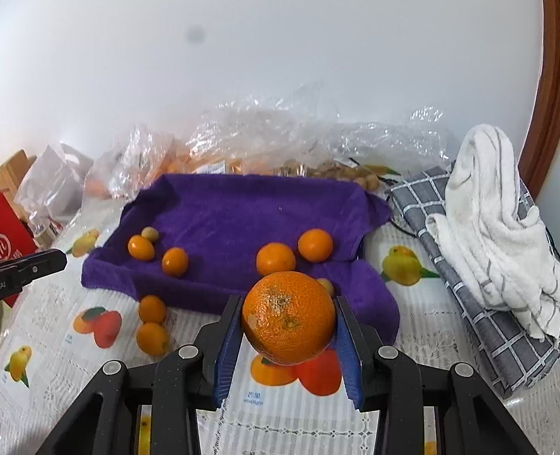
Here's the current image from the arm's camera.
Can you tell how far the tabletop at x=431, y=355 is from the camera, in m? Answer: about 0.200m
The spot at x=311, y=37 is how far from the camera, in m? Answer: about 0.338m
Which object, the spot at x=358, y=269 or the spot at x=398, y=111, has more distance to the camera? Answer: the spot at x=398, y=111
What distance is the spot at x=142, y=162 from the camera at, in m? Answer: about 0.422m
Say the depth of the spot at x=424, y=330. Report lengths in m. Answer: about 0.222m
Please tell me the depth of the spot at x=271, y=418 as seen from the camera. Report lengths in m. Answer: about 0.177m
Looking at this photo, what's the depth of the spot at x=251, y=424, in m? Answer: about 0.173m
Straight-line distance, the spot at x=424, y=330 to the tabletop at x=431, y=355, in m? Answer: about 0.029m
